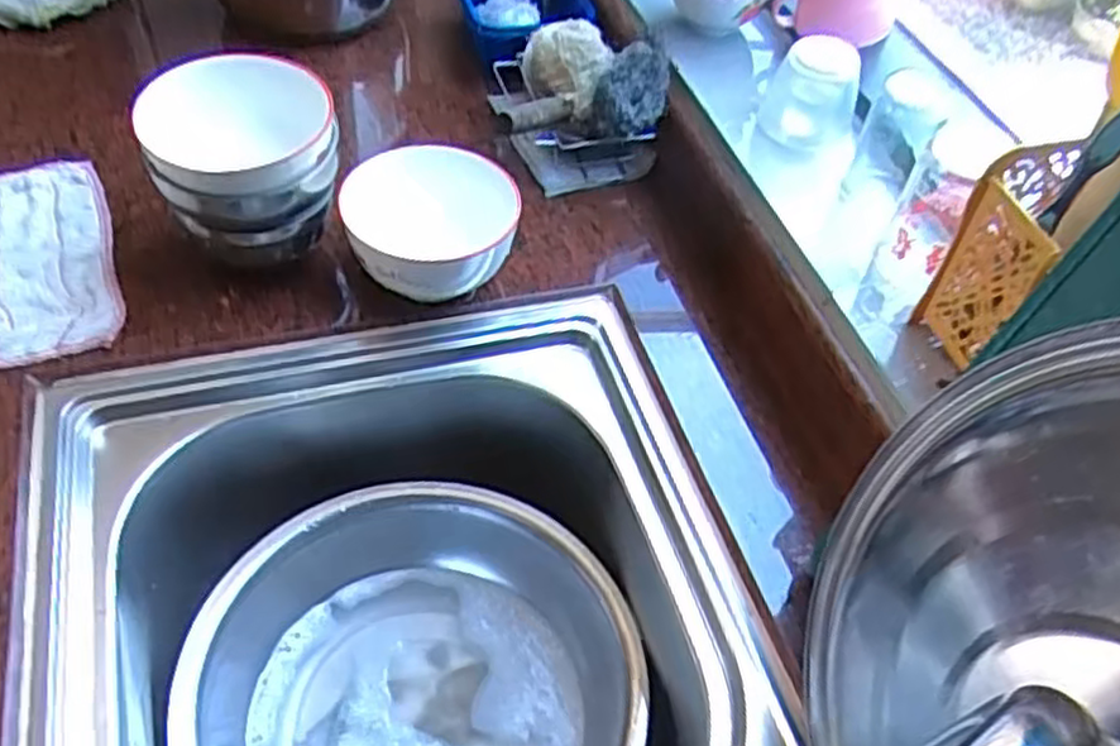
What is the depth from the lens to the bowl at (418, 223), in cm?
66.3
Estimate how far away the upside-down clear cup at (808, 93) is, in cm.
69.5
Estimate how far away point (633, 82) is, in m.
0.704
